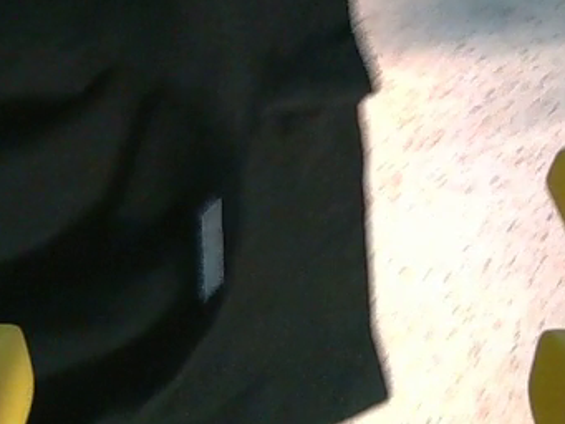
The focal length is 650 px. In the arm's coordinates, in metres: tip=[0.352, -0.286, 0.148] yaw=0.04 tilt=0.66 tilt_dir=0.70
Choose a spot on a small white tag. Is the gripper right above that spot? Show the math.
Small white tag: pixel (211, 249)
Going straight down, the gripper lands at: (80, 210)
Gap right in the picture ≈ 0.041 m
Gap up in the picture ≈ -0.018 m
Picture right, in the arm's axes = (cos(yaw), sin(yaw)) = (cos(0.04), sin(0.04)) = (0.999, 0.040)
Picture up, in the arm's axes = (-sin(yaw), cos(yaw)) = (-0.040, 0.999)
Move = gap right × picture right + gap up × picture up = 0.041 × (0.999, 0.040) + (-0.018) × (-0.040, 0.999) = (0.042, -0.016) m
Goal = tip + move = (0.352, -0.286) + (0.042, -0.016) = (0.394, -0.302) m
Length of the move = √(0.042² + (-0.016)²) = 0.045 m
Lined up (within 0.02 m)? 0.045 ≥ 0.02, so no
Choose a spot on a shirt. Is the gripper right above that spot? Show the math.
Shirt: pixel (38, 93)
Going straight down, the gripper lands at: (80, 210)
Gap right in the picture ≈ -0.012 m
Gap up in the picture ≈ 0.035 m
Picture right, in the arm's axes = (cos(yaw), sin(yaw)) = (cos(0.04), sin(0.04)) = (0.999, 0.040)
Picture up, in the arm's axes = (-sin(yaw), cos(yaw)) = (-0.040, 0.999)
Move = gap right × picture right + gap up × picture up = -0.012 × (0.999, 0.040) + 0.035 × (-0.040, 0.999) = (-0.013, 0.034) m
Goal = tip + move = (0.352, -0.286) + (-0.013, 0.034) = (0.339, -0.252) m
Length of the move = √((-0.013)² + 0.034²) = 0.036 m
Lined up (within 0.02 m)? 0.036 ≥ 0.02, so no
